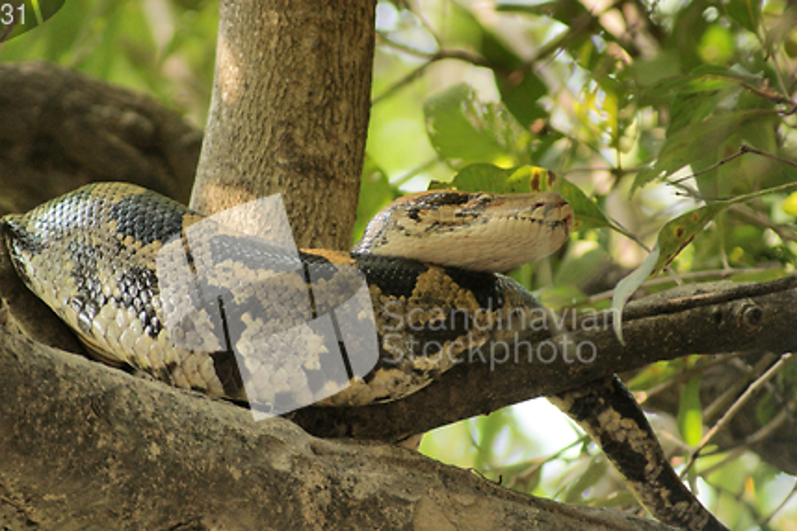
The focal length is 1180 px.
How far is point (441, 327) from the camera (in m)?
0.77
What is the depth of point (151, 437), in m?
0.60
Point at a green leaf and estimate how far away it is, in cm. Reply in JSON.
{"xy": [662, 255], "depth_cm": 69.6}
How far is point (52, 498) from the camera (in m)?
0.59
